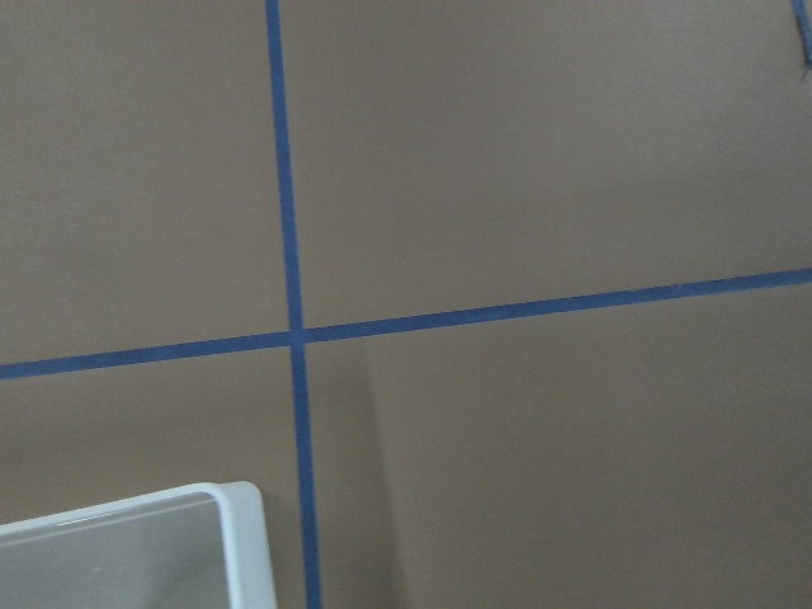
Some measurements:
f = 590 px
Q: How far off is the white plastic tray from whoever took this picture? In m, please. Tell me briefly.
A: It's about 0.379m away.
